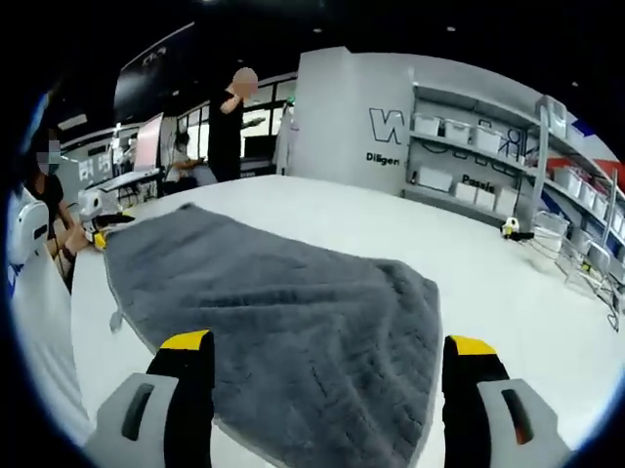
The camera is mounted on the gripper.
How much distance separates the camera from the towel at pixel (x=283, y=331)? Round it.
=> I'd say 8 inches.
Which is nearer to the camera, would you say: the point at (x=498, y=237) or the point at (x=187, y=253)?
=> Closer: the point at (x=187, y=253)
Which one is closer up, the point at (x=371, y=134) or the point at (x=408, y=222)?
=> The point at (x=408, y=222) is the nearer one.
